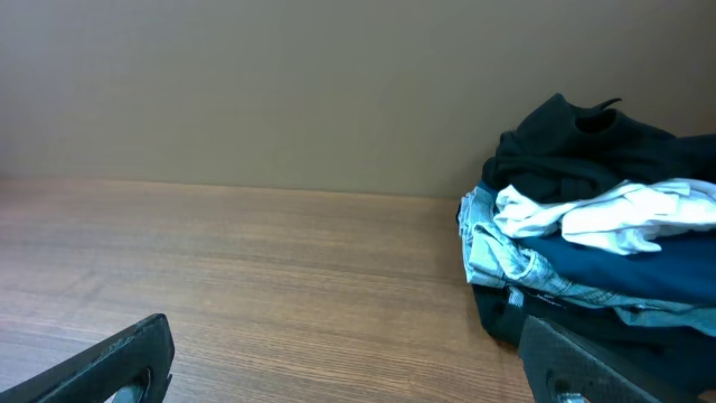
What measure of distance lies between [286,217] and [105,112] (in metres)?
0.416

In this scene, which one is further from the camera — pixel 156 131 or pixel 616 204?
pixel 156 131

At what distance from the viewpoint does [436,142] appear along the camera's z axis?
57.7 centimetres

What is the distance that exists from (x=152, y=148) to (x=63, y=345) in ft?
1.411

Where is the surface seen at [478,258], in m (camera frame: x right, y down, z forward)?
(0.127, 0.059, 0.372)

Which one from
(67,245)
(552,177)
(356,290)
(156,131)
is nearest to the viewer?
(552,177)

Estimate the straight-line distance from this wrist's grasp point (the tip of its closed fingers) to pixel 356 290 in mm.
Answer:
319

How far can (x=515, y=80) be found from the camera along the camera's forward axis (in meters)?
0.510

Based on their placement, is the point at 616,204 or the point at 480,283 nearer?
the point at 616,204

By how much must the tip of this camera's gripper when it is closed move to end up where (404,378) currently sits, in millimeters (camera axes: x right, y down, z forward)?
(42, 114, 206)

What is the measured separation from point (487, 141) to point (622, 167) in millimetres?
237

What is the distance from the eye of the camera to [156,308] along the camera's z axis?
1.274 ft

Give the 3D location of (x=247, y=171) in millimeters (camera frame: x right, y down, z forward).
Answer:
(-198, -53, 672)

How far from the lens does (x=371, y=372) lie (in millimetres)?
309

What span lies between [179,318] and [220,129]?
0.368m

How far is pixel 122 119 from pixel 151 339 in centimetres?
72.5

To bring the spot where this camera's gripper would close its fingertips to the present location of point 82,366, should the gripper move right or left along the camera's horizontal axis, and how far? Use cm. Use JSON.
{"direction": "left", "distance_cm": 4.8}

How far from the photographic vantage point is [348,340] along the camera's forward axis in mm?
340

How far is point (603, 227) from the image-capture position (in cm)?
31.6

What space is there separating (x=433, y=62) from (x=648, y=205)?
0.325 meters

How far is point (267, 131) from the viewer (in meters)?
0.625

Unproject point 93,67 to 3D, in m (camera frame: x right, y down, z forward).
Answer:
(-0.458, -0.232, 0.630)

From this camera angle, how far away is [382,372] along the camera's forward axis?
308mm

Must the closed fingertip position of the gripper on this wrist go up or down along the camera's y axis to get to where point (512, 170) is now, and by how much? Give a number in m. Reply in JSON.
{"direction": "up", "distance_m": 0.068}

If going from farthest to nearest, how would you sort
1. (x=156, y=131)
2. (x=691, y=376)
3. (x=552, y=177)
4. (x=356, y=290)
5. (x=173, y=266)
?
(x=156, y=131) > (x=173, y=266) > (x=356, y=290) > (x=552, y=177) > (x=691, y=376)

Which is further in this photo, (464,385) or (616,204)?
(616,204)

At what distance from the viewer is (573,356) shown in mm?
75
